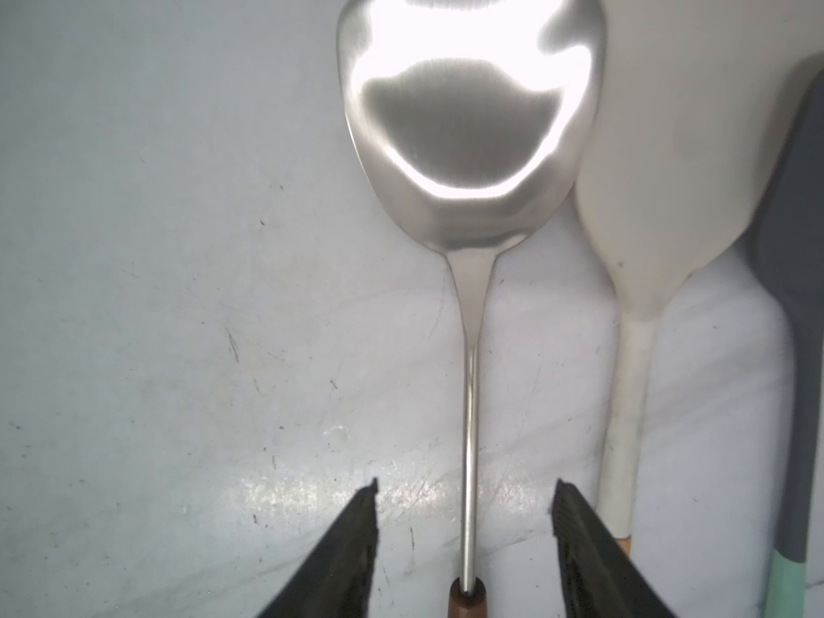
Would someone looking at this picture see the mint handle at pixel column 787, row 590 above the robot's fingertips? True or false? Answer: false
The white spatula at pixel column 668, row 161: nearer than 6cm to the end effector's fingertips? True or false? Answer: false
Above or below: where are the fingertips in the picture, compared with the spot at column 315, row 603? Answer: above
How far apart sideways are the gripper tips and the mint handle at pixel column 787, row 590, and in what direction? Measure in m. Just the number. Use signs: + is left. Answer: -0.161
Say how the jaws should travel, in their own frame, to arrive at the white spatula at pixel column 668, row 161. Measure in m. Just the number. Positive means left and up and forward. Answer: (-0.079, 0.076, 0.083)
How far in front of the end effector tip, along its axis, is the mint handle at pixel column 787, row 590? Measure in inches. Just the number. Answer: 1.3
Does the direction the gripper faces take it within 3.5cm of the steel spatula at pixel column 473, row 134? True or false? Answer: false
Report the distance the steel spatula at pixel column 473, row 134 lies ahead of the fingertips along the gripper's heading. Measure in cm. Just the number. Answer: 8.0
